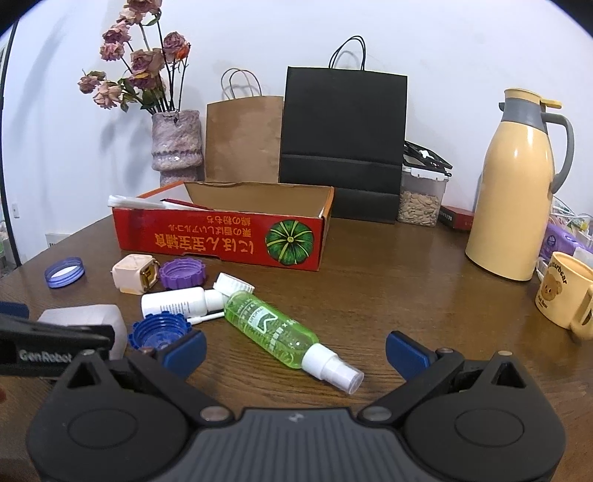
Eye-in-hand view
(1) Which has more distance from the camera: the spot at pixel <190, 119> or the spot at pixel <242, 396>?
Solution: the spot at pixel <190, 119>
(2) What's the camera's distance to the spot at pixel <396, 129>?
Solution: 0.480 m
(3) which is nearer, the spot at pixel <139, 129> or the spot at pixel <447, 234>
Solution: the spot at pixel <447, 234>
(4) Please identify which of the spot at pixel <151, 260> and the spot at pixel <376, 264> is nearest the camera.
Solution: the spot at pixel <151, 260>
